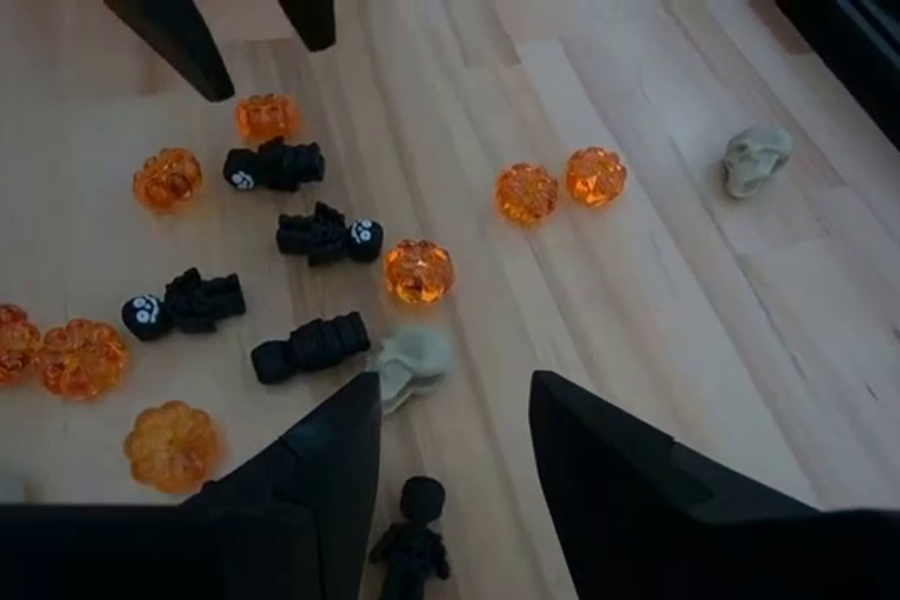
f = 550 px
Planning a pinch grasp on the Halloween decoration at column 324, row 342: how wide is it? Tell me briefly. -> That'd be about 1.4 centimeters.
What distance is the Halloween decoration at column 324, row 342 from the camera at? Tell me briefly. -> The depth is 15.9 centimeters.
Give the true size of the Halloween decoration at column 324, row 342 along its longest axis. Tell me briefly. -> 3.4 centimeters end to end.
